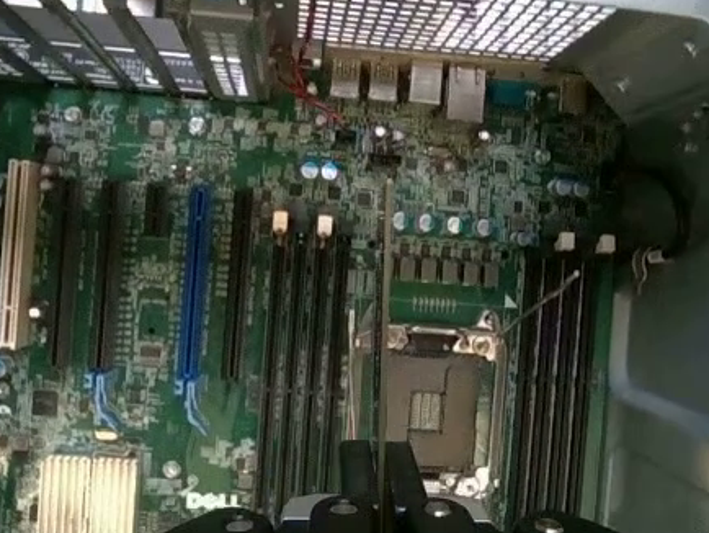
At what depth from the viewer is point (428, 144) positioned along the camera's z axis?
1.043 ft

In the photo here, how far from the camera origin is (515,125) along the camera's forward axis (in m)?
0.323

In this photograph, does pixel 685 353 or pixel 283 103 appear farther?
pixel 283 103

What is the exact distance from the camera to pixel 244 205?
30.0 centimetres

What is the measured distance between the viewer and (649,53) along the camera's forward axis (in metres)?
0.230

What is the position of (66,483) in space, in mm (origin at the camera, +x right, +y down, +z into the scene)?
(-136, 102, 296)

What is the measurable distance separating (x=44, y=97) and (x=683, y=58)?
0.269 metres

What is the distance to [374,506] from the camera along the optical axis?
11.3cm

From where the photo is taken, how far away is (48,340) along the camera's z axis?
0.292 metres

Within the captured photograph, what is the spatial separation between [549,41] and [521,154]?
0.238 ft

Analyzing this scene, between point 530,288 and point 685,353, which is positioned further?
point 530,288

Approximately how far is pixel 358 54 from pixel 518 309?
0.145 m

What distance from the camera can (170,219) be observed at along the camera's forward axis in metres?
0.304

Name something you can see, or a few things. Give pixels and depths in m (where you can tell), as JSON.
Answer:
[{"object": "empty processor socket", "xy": [435, 404], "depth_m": 0.317}, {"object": "ram", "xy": [386, 308]}]

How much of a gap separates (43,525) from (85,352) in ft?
0.274

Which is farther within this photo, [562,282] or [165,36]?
[562,282]

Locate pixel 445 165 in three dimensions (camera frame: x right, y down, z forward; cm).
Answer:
(4.3, -4.8, 31.0)

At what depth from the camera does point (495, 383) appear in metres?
0.321
